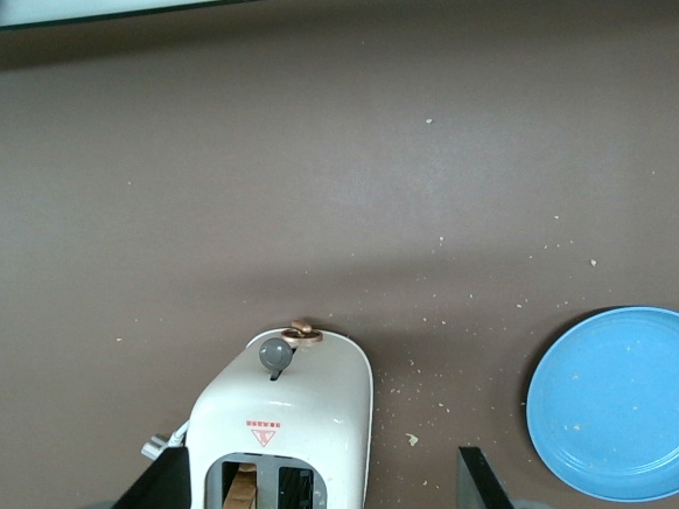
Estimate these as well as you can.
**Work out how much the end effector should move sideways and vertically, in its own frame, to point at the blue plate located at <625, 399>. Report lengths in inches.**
right 11.1 inches and down 3.0 inches

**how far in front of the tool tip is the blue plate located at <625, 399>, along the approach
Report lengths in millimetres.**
279 millimetres

